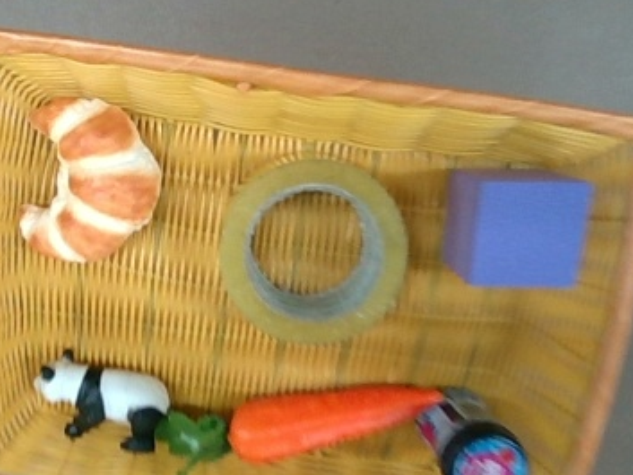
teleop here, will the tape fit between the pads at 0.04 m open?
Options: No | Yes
No
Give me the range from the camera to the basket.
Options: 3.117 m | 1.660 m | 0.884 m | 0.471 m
0.471 m
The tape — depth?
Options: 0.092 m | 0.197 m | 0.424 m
0.424 m
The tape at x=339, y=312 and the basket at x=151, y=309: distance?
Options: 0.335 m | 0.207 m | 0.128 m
0.128 m
